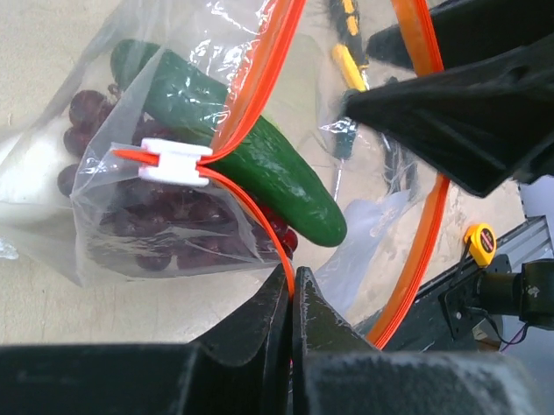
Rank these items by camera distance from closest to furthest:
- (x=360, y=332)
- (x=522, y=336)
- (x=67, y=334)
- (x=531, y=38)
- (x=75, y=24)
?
(x=531, y=38)
(x=67, y=334)
(x=75, y=24)
(x=360, y=332)
(x=522, y=336)

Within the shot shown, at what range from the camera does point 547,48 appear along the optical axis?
12.1cm

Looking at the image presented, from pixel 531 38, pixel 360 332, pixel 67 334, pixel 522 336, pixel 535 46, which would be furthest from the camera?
pixel 522 336

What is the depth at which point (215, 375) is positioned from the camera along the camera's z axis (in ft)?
0.133

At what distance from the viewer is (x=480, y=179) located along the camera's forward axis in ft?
0.553

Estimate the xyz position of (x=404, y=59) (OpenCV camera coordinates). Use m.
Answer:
(0.069, -0.080, 0.199)

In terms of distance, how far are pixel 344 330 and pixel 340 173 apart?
376mm

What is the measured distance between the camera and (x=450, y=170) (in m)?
0.174

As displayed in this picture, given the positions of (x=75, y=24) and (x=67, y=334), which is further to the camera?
(x=75, y=24)

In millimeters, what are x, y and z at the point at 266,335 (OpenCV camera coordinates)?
(-2, 27, 79)

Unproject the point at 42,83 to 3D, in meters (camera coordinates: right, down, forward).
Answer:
(-0.175, -0.093, 0.301)

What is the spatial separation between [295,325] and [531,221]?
0.805m

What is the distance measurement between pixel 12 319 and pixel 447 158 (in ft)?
0.967

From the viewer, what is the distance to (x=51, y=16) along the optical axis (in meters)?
0.309

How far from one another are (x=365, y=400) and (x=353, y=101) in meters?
0.166

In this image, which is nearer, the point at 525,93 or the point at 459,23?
the point at 525,93

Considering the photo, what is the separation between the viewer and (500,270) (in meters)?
0.589

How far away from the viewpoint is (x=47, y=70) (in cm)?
30.3

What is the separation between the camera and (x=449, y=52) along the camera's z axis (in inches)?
7.37

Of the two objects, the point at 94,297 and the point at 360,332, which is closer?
the point at 94,297

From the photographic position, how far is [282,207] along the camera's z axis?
16.6 cm

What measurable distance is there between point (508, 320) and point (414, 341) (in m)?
0.235
